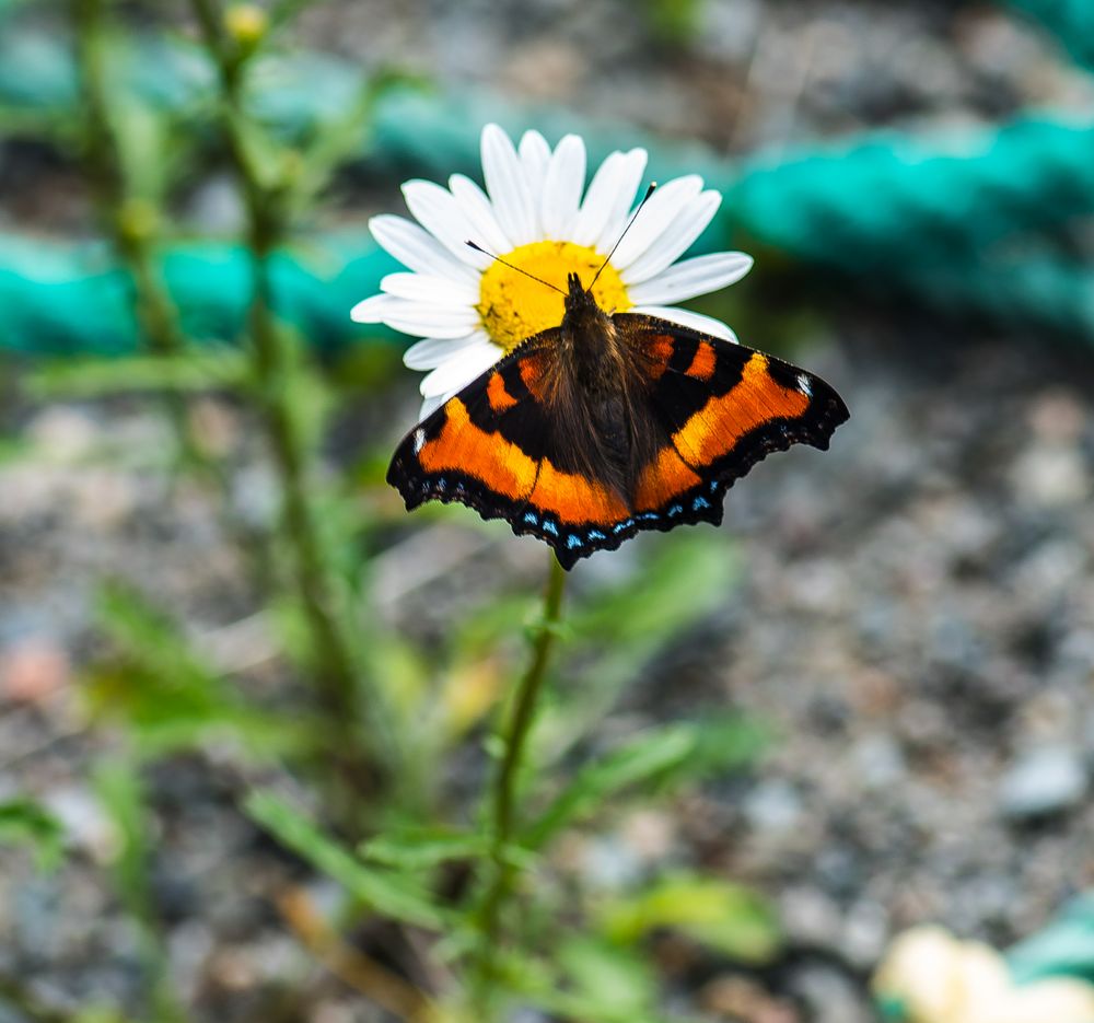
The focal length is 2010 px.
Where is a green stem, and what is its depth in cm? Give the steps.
Position in the image: (508, 783)
Endpoints: (481, 1013), (554, 557)
Apparent span = √((554 - 481)² + (1013 - 557)²) = 462 px
Physical span ≈ 5.1 cm
Depth = focal length · physical span / apparent span = 2010 · 5.1 / 462 = 22.2 cm
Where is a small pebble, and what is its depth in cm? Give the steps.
Position in the image: (1043, 783)
Endpoints: (999, 805), (1082, 763)
Apparent span = √((1082 - 999)² + (805 - 763)²) = 93 px
Physical span ≈ 1.4 cm
Depth = focal length · physical span / apparent span = 2010 · 1.4 / 93 = 30.3 cm
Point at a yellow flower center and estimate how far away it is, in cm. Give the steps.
Position in the image: (536, 301)
Endpoints: (478, 310), (614, 267)
Apparent span = √((614 - 478)² + (310 - 267)²) = 143 px
Physical span ≈ 1.5 cm
Depth = focal length · physical span / apparent span = 2010 · 1.5 / 143 = 21.1 cm
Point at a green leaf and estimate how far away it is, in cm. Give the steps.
Position in the image: (346, 864)
Endpoints: (247, 799), (444, 928)
Apparent span = √((444 - 247)² + (928 - 799)²) = 235 px
Physical span ≈ 2.8 cm
Depth = focal length · physical span / apparent span = 2010 · 2.8 / 235 = 23.9 cm
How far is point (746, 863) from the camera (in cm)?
29.9
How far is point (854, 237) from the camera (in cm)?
35.1
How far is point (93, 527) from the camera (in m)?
0.347
